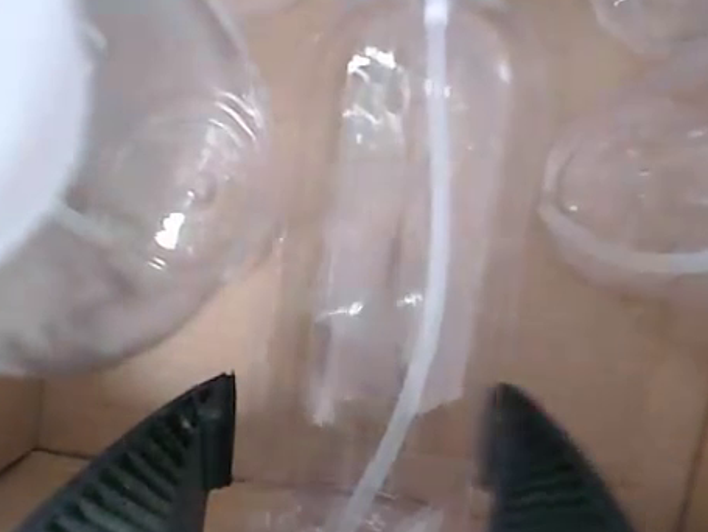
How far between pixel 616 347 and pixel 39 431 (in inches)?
5.46

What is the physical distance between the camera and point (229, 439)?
123 mm

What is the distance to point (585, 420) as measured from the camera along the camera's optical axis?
0.547 ft

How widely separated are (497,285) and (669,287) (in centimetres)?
3.7

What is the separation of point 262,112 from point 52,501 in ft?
0.331

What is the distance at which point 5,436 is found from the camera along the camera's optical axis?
5.89 inches

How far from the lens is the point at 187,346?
167 millimetres

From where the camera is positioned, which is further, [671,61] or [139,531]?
[671,61]

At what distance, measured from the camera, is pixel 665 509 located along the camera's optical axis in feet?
0.549

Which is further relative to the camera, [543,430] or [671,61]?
[671,61]

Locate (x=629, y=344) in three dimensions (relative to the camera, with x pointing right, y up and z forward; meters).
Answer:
(0.063, -0.018, 0.166)

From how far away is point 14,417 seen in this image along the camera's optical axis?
154 millimetres

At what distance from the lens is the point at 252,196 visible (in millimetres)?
163

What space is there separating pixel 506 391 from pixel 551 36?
0.267 feet

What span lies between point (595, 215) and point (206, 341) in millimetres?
94

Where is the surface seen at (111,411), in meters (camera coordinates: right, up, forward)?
(-0.059, -0.035, 0.167)

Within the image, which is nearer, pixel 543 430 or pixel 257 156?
pixel 543 430

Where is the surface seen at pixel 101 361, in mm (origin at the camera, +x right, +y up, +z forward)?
(-61, -23, 166)

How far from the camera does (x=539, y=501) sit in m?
0.100

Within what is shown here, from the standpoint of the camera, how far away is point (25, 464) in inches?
6.05

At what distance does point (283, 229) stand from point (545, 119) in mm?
65
